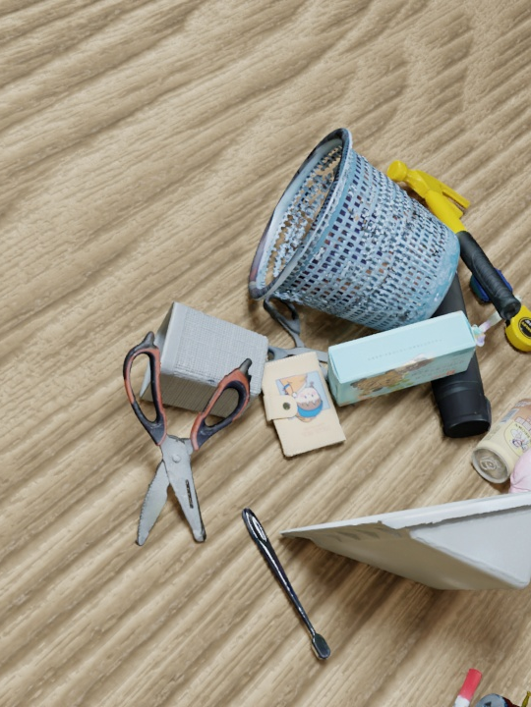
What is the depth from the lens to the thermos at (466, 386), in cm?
118.2
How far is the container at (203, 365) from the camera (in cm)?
99.8
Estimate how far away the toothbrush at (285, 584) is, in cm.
95.7
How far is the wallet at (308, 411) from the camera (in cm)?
105.6
